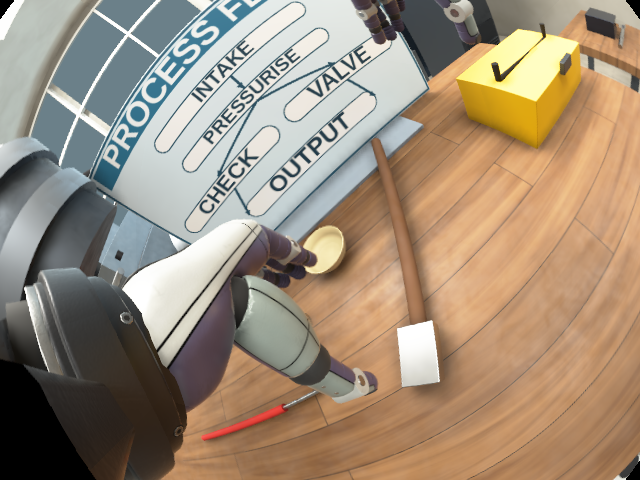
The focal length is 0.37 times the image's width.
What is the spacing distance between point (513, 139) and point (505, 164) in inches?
3.17

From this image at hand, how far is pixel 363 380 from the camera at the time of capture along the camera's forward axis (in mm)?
111

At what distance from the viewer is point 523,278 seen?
25.9cm

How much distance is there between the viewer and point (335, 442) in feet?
1.014

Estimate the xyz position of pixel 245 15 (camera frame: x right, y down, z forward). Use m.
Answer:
(-0.157, -0.474, 0.314)

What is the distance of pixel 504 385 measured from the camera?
0.209 m

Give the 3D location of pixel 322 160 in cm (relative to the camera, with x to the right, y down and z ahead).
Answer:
(0.7, -21.5, 60.8)

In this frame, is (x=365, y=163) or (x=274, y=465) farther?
(x=365, y=163)

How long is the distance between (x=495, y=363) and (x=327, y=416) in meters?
0.301

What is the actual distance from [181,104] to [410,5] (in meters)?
1.966

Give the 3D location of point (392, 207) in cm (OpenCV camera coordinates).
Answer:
(14.1, -6.3, 43.9)

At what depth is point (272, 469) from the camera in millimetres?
332

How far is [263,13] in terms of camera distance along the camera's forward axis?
1.060 ft

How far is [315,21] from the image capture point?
368 mm

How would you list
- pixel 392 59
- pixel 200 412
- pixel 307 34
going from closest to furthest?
pixel 307 34
pixel 392 59
pixel 200 412

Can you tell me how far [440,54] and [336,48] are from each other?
177.2 centimetres

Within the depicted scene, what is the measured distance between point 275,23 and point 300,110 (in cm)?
22.7

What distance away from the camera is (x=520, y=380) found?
0.644ft

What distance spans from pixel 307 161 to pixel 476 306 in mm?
511

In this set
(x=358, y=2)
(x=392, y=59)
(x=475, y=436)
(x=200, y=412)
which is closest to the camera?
(x=358, y=2)

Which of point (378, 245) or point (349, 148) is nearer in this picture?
point (378, 245)

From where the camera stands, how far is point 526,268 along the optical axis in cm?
26.1

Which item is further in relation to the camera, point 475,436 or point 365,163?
point 365,163
